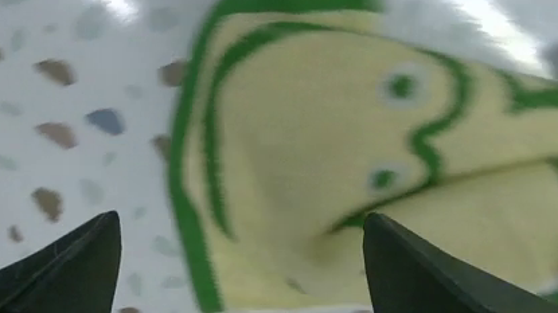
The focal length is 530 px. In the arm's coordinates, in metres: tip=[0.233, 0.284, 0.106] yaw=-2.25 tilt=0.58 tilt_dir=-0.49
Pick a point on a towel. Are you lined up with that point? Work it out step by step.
Towel: pixel (317, 121)
Spot straight below the gripper: (264, 151)
Offset right in the picture ≈ 0.021 m
Offset up in the picture ≈ 0.013 m
Picture right, in the arm's axes = (cos(yaw), sin(yaw)) = (cos(-2.25), sin(-2.25)) = (-0.628, -0.778)
Picture up, in the arm's axes = (-sin(yaw), cos(yaw)) = (0.778, -0.628)
Move = offset right × picture right + offset up × picture up = 0.021 × (-0.628, -0.778) + 0.013 × (0.778, -0.628) = (-0.003, -0.025) m
Goal = tip + move = (0.233, 0.284) + (-0.003, -0.025) = (0.230, 0.259) m
Length of the move = √((-0.003)² + (-0.025)²) = 0.025 m
Lined up (within 0.02 m)? 0.025 ≥ 0.02, so no
